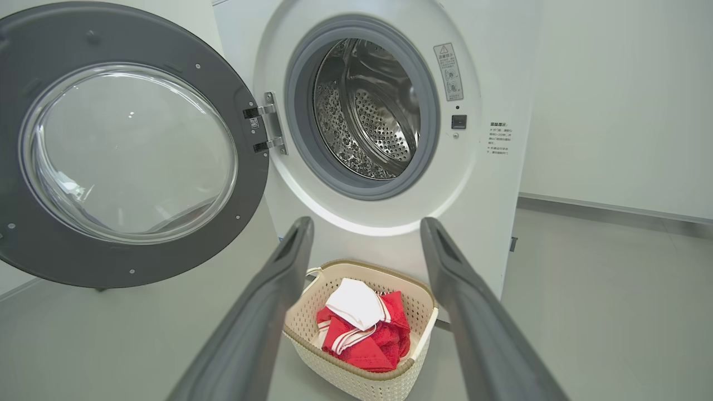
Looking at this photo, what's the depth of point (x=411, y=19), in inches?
15.3
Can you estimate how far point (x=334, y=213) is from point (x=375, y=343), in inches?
11.8
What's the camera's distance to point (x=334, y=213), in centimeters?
65.4
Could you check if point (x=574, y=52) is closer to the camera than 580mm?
No
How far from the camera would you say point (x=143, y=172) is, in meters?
0.441
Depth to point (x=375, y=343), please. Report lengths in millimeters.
525
